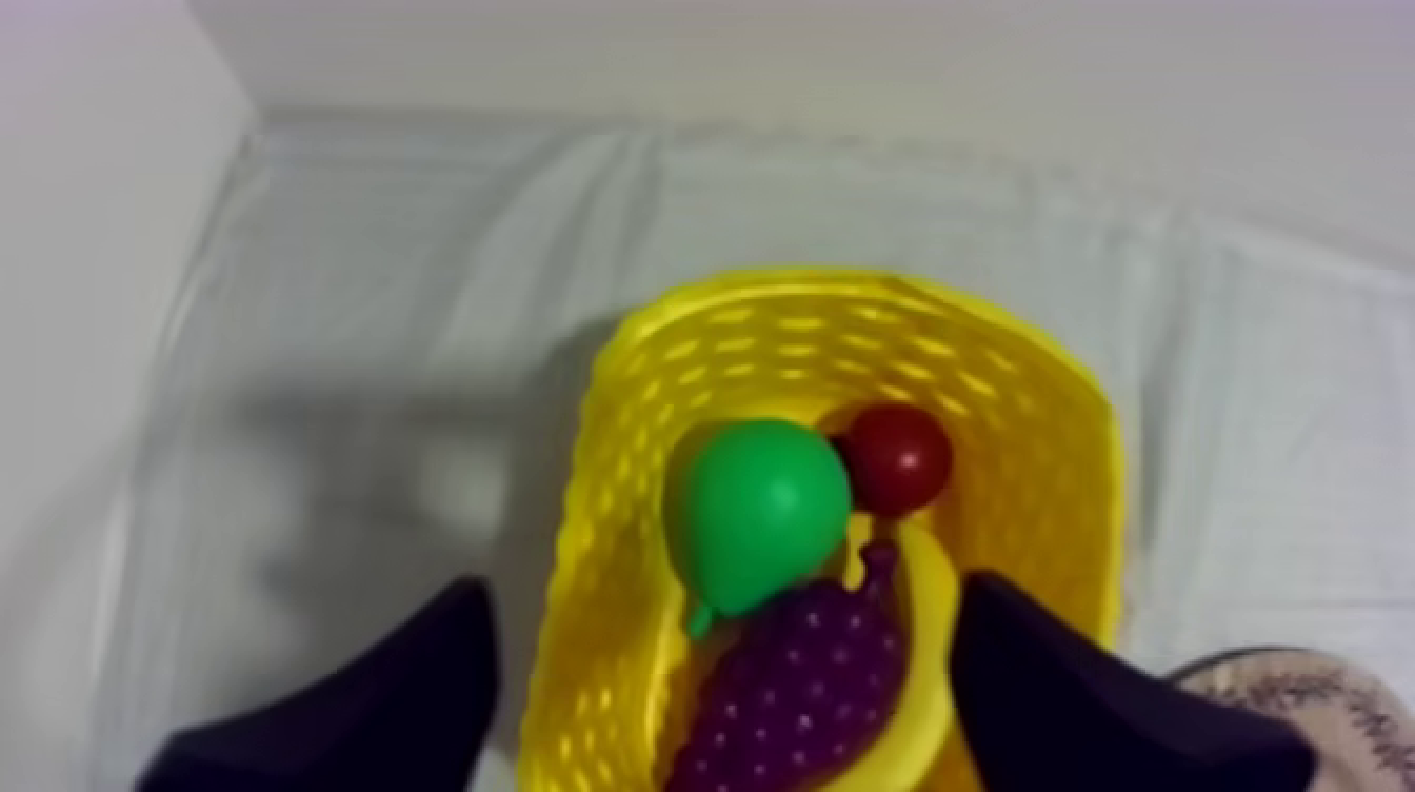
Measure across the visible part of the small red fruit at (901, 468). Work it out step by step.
Real size ≈ 4.9 cm
Edge pixels: (878, 405), (916, 508)
Size in the image = sqrt((916 - 878)^2 + (508 - 405)^2) = 110 px
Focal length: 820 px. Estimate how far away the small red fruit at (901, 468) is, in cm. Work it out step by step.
Depth = focal length * real size / size in the image = 820 * 4.9 / 110 = 36.5 cm
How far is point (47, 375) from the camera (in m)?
0.32
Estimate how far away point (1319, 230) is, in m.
0.42
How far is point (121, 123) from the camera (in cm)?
34.6
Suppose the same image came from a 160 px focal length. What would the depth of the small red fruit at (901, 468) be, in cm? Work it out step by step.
Depth = focal length * real size / size in the image = 160 * 4.9 / 110 = 7.1 cm
